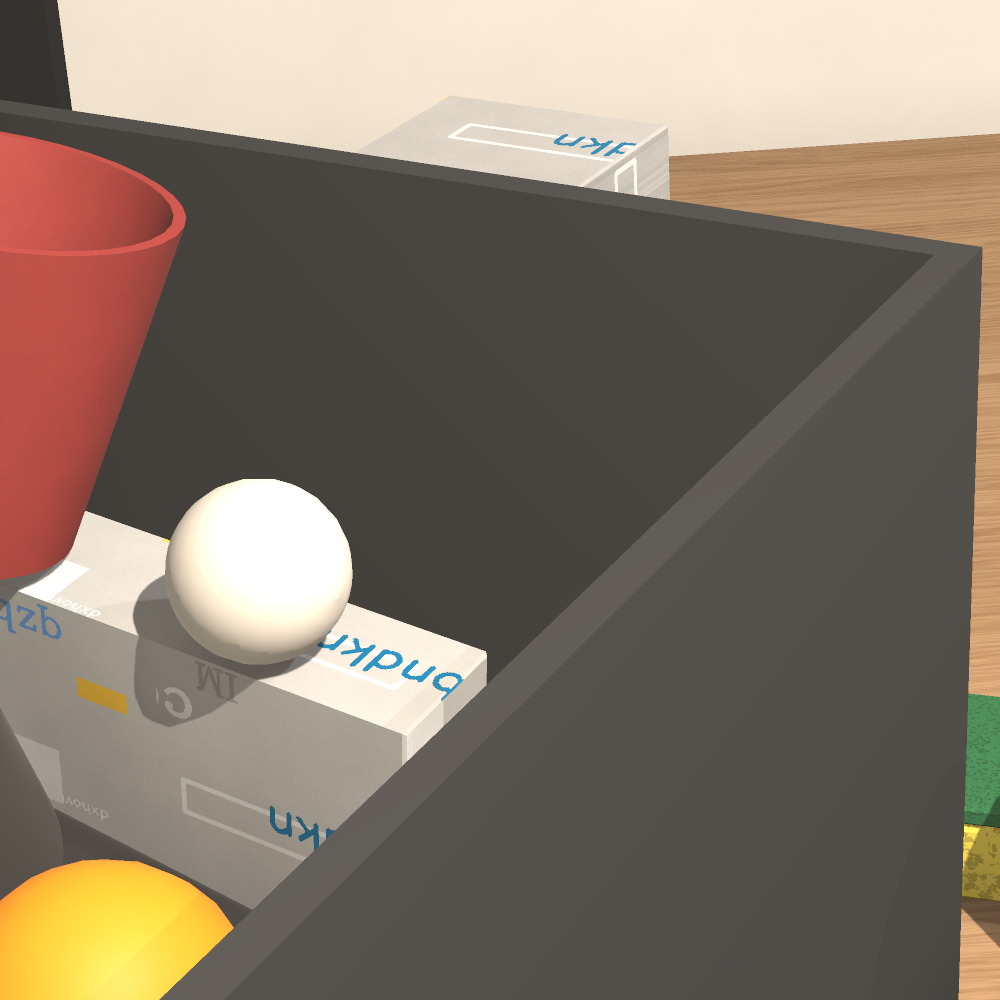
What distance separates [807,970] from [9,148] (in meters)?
0.278

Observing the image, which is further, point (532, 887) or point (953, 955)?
point (953, 955)

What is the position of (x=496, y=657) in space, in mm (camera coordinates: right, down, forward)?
(-1, 43, 729)

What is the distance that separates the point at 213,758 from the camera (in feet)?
2.058

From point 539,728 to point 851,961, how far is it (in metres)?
0.201

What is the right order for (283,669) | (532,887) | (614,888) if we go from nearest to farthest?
(532,887)
(614,888)
(283,669)

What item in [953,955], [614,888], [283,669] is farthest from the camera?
[953,955]

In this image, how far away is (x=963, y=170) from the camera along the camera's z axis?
1.264 metres

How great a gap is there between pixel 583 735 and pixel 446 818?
0.156ft

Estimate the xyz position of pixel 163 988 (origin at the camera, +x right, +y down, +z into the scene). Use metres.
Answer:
(-0.067, 0.098, 0.527)

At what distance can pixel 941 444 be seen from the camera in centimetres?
61.1

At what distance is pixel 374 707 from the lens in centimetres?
59.9

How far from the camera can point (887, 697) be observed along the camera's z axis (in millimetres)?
611

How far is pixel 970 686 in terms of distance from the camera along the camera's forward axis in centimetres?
85.4

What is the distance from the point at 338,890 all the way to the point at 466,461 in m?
0.311

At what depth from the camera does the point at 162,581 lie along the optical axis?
2.102 feet

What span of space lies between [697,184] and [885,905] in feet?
2.215

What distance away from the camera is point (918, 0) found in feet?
4.175

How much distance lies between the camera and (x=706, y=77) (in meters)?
1.285

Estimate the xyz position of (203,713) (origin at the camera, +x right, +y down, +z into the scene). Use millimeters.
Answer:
(-70, 50, 622)

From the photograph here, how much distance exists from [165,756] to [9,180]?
148 mm

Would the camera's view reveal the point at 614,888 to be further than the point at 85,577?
No
